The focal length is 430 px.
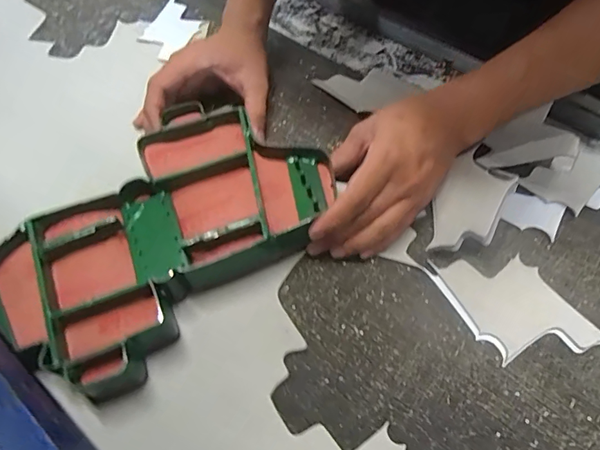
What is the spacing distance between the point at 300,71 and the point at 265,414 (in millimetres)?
355

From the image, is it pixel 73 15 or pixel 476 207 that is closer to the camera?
pixel 476 207

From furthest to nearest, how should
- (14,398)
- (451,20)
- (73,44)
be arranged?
(73,44) → (451,20) → (14,398)

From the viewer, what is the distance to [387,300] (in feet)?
1.078

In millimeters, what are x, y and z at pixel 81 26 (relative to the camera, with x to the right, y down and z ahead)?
(-260, -236, 567)

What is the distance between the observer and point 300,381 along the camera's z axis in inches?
11.91

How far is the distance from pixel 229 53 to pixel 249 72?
0.077 ft

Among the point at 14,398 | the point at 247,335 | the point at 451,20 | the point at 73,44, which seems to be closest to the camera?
the point at 14,398

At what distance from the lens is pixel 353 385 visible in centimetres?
29.6

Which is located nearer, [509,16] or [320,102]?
[509,16]

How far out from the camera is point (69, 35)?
1.841 feet

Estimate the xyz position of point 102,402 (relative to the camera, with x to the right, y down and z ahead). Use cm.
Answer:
(-13.7, 12.5, 30.5)

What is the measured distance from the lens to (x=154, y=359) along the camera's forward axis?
317mm

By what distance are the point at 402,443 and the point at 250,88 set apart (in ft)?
1.093

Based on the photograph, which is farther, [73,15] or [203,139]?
[73,15]

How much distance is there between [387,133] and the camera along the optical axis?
333 mm

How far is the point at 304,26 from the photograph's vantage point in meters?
0.569

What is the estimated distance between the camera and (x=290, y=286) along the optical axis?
0.345 metres

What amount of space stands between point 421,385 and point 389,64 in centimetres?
37.6

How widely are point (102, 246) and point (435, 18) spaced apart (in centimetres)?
37.5

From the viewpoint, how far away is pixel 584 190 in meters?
0.362

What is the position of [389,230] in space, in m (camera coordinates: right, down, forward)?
(0.070, 0.005, 0.335)

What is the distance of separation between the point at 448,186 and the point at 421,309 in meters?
0.113
